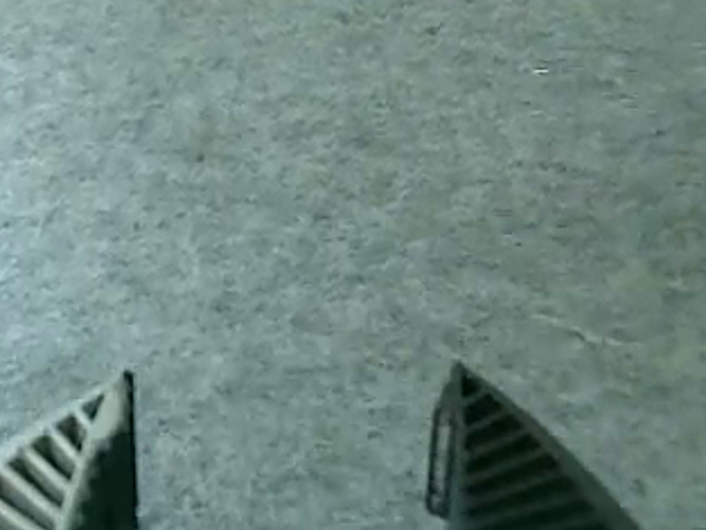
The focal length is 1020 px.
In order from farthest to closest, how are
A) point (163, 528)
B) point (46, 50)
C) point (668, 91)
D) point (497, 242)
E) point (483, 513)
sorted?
1. point (46, 50)
2. point (668, 91)
3. point (497, 242)
4. point (163, 528)
5. point (483, 513)

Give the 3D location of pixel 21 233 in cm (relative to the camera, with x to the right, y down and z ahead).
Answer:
(-11.4, -1.1, 33.9)

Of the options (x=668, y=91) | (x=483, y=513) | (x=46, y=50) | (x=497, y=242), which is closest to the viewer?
(x=483, y=513)

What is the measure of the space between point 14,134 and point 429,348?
0.626 ft

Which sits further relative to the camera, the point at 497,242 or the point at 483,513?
the point at 497,242

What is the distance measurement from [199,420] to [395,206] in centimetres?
9.6

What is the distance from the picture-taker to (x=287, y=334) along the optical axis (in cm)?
29.5

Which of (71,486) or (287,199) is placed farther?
(287,199)

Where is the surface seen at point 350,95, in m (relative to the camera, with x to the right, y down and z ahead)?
(-0.001, -0.061, 0.367)

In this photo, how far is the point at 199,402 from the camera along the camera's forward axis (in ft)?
0.927

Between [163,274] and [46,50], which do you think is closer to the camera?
[163,274]

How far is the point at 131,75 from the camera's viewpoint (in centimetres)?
39.3

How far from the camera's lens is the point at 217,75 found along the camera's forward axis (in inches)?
15.18

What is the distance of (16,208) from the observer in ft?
1.142

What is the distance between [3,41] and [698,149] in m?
0.280

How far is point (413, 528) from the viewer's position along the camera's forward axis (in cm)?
25.1

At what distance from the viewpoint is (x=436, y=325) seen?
0.291 metres

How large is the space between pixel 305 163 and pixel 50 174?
3.72 inches

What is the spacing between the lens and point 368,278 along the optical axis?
306mm

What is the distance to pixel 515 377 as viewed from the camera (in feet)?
0.908

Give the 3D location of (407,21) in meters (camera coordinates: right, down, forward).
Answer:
(0.021, -0.094, 0.394)

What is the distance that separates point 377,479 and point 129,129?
17.5 centimetres
